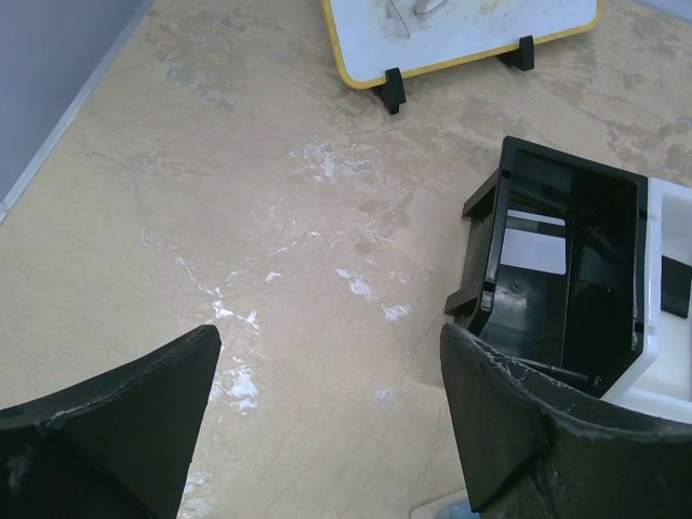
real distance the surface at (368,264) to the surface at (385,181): 8.1 centimeters
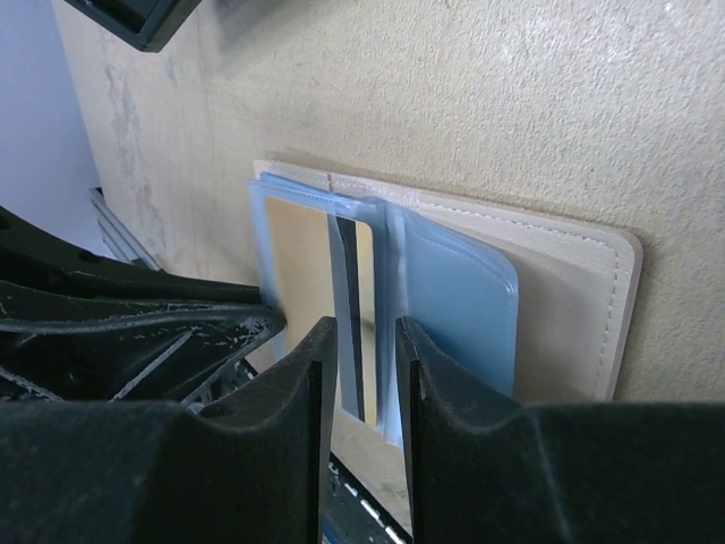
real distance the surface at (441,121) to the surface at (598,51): 4.2 centimeters
